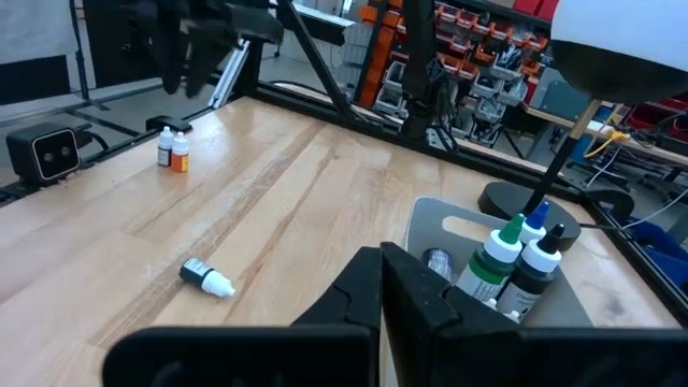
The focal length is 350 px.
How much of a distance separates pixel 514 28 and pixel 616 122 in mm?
907

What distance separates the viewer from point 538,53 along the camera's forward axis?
1.94m

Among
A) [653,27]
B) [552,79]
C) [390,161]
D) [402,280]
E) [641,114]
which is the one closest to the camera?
[402,280]

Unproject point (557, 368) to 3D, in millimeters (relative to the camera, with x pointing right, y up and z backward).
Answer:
(22, -18, -36)

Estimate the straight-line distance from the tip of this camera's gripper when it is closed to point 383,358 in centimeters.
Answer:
19.7

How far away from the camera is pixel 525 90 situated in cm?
201.0

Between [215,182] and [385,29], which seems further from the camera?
[385,29]

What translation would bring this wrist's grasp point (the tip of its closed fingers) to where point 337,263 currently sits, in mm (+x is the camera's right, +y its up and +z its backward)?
(-20, -52, -248)

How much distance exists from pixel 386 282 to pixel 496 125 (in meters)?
2.30

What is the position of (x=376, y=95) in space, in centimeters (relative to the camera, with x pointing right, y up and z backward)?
(22.5, 73.3, -254.8)

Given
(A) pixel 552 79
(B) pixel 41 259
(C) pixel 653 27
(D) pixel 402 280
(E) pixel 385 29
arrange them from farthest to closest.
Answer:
(E) pixel 385 29 → (A) pixel 552 79 → (C) pixel 653 27 → (B) pixel 41 259 → (D) pixel 402 280

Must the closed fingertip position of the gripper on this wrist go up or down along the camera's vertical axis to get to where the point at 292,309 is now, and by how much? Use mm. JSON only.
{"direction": "down", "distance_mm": 78}

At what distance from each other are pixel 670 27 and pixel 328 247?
1.394ft

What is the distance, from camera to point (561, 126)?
207.2 cm

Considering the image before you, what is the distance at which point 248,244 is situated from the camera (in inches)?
13.73

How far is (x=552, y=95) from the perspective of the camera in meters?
2.03

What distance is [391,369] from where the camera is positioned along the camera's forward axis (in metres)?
0.27

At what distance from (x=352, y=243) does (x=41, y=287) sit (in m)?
0.27

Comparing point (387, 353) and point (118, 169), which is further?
point (118, 169)

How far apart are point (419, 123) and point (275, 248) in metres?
0.44

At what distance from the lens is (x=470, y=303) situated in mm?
67

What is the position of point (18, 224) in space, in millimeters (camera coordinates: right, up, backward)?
(-281, -25, -296)

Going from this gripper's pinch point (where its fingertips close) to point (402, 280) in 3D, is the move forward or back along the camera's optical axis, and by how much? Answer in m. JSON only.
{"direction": "back", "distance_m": 0.030}

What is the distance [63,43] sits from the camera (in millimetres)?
1979

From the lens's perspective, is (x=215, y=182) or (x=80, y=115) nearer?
(x=215, y=182)

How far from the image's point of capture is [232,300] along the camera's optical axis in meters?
0.29

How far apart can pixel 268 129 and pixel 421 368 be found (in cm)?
57.8
